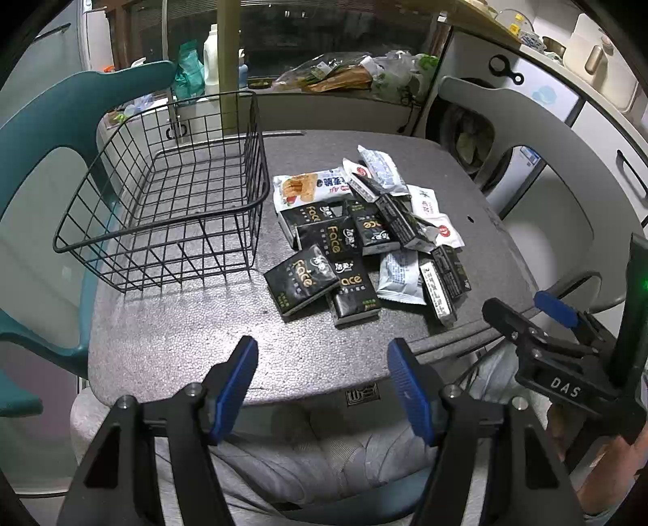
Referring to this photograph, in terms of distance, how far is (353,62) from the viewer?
80.8cm

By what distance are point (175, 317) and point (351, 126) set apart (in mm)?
1077

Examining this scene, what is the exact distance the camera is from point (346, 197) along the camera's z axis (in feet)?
1.168

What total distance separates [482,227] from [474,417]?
0.429m

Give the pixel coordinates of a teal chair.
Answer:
(49, 134)

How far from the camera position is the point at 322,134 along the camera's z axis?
482 millimetres

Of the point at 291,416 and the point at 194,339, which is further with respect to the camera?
the point at 291,416

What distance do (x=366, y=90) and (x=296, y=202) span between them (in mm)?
911

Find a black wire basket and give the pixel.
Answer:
(162, 194)

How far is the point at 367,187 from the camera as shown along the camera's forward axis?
0.328 m

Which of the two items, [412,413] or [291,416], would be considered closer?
[412,413]

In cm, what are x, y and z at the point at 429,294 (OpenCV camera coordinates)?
(11.9, 2.4, 25.9)

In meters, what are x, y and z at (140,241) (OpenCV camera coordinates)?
(-0.267, -0.046, 0.287)

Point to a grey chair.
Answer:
[559, 170]

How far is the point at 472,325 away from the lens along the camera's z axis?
0.282 metres

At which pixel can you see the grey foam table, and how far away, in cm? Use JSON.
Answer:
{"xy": [203, 340], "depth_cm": 23.3}

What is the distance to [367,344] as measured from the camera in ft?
0.839

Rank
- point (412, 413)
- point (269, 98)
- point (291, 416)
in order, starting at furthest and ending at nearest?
1. point (269, 98)
2. point (291, 416)
3. point (412, 413)

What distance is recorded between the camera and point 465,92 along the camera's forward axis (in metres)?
0.363

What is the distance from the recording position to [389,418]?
0.590 m

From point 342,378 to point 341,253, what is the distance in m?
0.137
